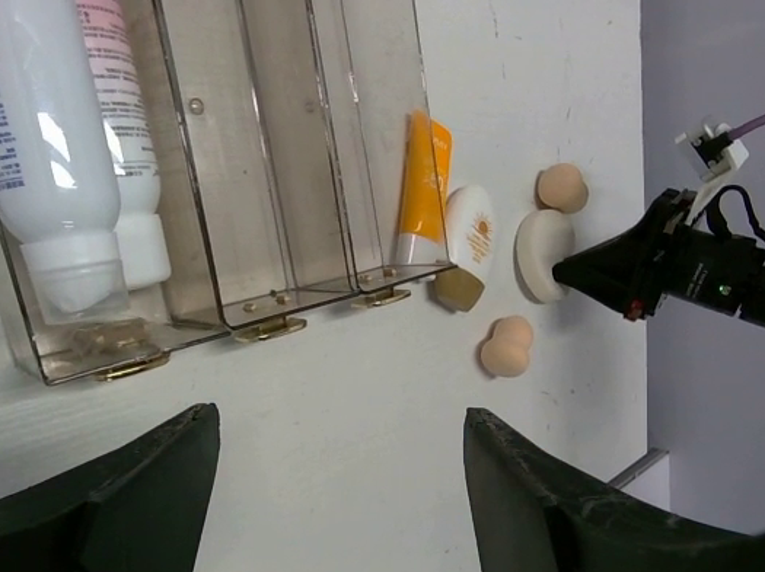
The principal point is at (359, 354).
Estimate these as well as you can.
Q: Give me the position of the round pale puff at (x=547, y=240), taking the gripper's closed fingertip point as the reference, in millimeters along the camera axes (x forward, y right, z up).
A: [371, 177, 121]
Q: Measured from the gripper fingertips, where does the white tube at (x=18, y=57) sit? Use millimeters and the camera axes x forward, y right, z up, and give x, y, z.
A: [40, -109, 116]
